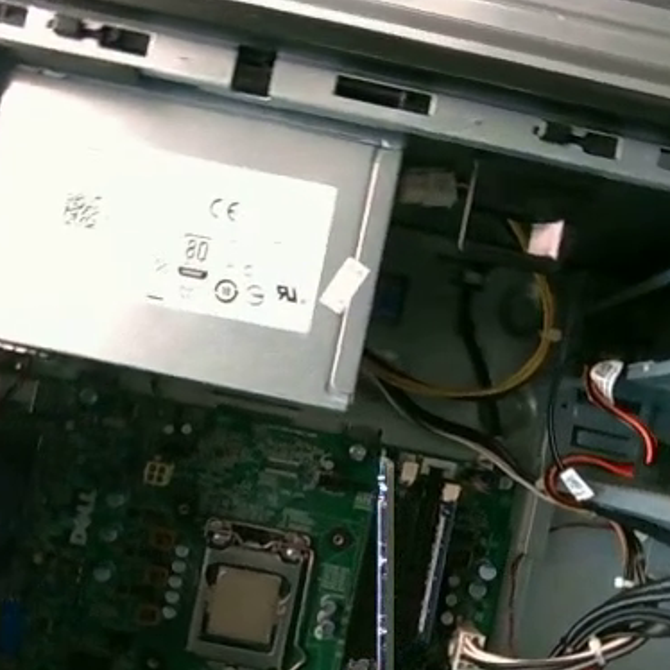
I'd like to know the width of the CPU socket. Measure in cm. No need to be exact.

5 cm

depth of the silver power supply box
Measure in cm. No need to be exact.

20 cm

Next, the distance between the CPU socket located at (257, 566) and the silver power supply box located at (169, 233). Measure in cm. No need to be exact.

18 cm

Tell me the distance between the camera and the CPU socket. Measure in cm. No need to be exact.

34 cm

